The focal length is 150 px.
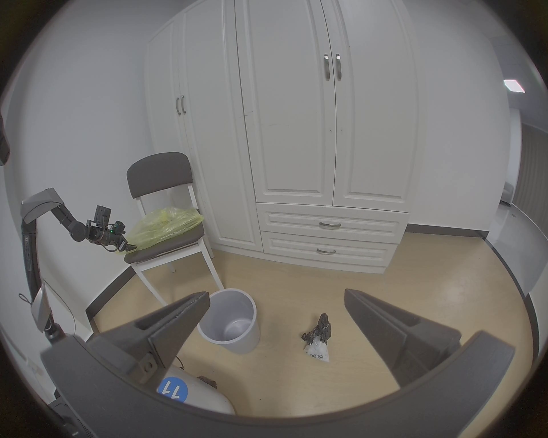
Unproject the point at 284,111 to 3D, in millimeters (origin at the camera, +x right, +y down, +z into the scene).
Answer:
(43, -450, 538)

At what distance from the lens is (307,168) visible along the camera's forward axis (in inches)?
24.90

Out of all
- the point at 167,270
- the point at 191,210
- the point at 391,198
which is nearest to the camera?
the point at 391,198

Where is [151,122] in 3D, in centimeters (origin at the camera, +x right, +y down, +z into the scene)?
(-85.9, -67.9, 73.6)

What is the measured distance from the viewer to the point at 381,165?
52.0 centimetres

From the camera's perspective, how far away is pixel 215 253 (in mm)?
1137

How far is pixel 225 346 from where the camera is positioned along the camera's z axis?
38.5cm

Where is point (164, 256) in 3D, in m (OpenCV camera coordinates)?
(-0.473, 0.160, 0.540)

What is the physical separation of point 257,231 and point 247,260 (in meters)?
0.275

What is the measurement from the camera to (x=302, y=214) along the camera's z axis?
0.750 meters

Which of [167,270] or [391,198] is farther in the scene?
[167,270]

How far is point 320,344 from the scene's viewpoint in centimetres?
46.1

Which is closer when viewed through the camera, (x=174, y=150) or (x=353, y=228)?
(x=353, y=228)

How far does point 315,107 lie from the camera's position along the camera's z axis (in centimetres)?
49.5

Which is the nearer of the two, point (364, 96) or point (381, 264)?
point (364, 96)

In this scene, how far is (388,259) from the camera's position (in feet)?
2.343

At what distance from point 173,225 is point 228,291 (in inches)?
14.17

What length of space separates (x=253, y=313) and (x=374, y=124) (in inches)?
36.01

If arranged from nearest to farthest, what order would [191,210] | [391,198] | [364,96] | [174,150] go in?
[364,96] < [391,198] < [191,210] < [174,150]

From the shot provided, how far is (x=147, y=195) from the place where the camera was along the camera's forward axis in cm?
103.6

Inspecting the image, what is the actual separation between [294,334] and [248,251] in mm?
621

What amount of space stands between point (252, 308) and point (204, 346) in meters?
0.344

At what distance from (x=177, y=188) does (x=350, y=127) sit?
1119mm
